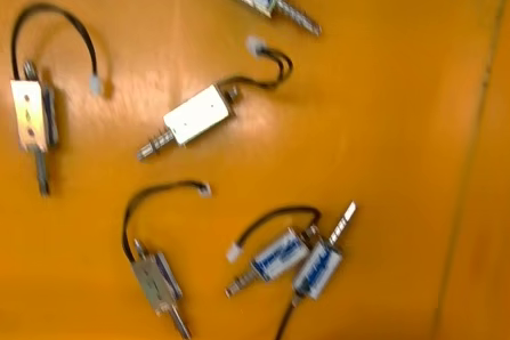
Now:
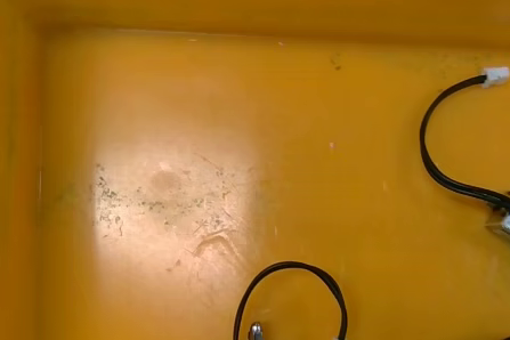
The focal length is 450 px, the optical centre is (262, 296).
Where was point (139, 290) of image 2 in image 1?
out of view
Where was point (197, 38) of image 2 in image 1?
out of view
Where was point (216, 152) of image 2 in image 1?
out of view
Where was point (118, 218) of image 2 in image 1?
out of view
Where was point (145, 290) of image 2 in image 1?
out of view
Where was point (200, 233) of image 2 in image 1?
out of view
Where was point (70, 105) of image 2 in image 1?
out of view
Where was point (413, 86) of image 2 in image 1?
out of view
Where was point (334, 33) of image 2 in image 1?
out of view
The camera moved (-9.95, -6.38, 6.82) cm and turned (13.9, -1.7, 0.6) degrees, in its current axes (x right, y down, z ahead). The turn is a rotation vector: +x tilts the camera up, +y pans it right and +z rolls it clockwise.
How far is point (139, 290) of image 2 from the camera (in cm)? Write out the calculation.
Same point in image 1: out of view, so can't triangulate
Estimated depth ~ 17.0 cm
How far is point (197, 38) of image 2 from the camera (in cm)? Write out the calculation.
Same point in image 1: out of view, so can't triangulate
Estimated depth ~ 16.3 cm
